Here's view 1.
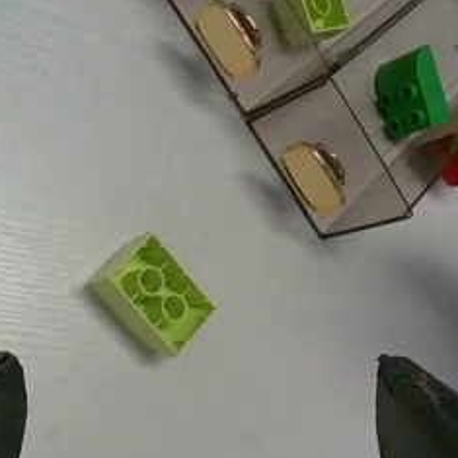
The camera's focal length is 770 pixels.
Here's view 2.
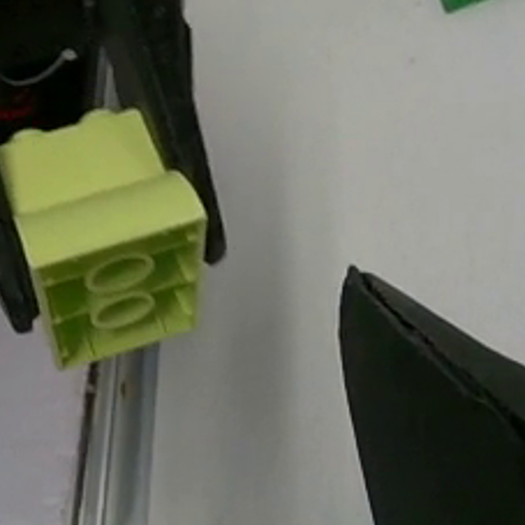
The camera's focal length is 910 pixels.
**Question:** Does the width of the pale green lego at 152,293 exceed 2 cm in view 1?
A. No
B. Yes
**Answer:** B

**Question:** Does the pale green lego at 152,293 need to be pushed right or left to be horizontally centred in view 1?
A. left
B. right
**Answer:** B

